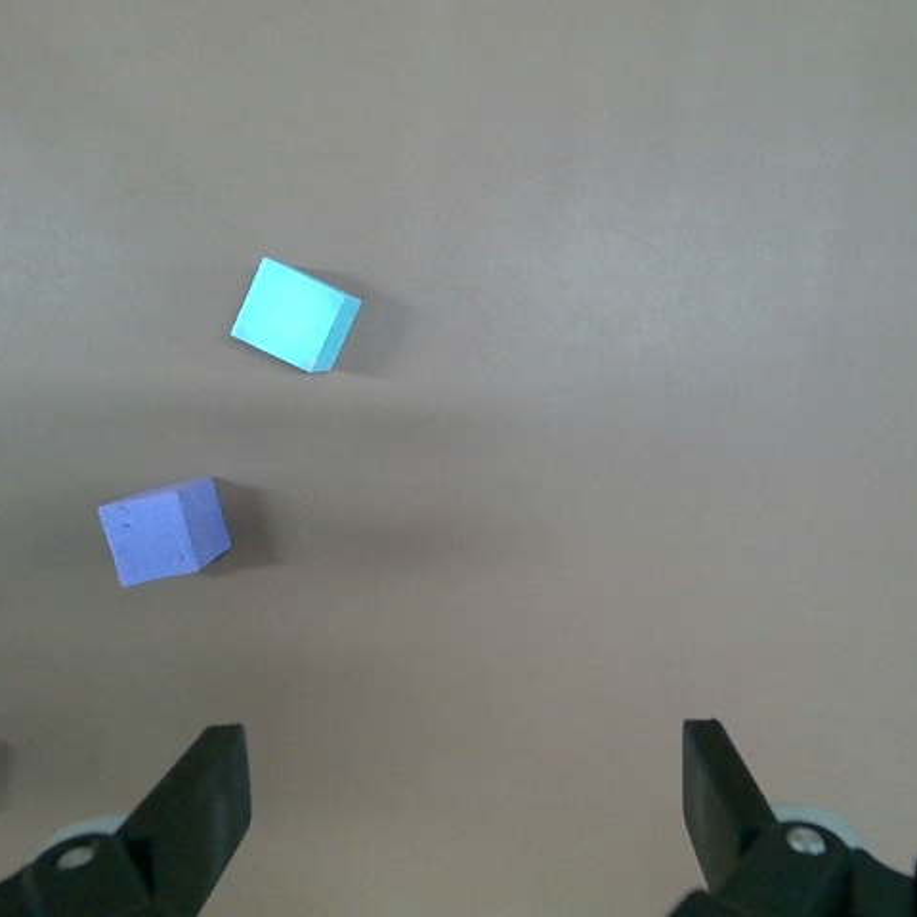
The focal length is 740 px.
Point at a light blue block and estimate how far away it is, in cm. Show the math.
Position in the image: (297, 316)
Endpoints: (247, 295), (344, 340)
Span in pixels = sqrt((344 - 247)^2 + (340 - 295)^2) = 107 px
True span: about 7.3 cm
Depth = focal length * true span / span in pixels = 740 * 7.3 / 107 = 50.5 cm
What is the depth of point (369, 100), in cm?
53.5
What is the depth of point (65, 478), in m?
0.581
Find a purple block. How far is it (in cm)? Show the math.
Position in the image: (170, 530)
Endpoints: (154, 489), (177, 573)
Span in pixels = sqrt((177 - 154)^2 + (573 - 489)^2) = 87 px
True span: about 6.3 cm
Depth = focal length * true span / span in pixels = 740 * 6.3 / 87 = 53.6 cm
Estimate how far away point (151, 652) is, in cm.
60.5
